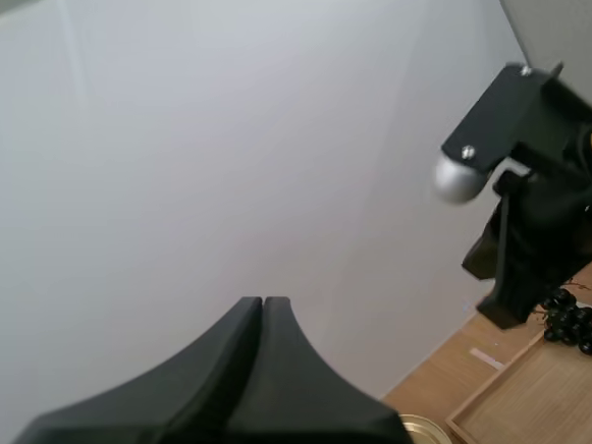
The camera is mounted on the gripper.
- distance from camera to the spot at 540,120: 0.213 m
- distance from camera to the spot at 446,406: 0.619 m
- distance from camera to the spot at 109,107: 0.522 m
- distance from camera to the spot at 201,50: 0.552 m
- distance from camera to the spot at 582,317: 0.527 m
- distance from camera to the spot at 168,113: 0.546 m
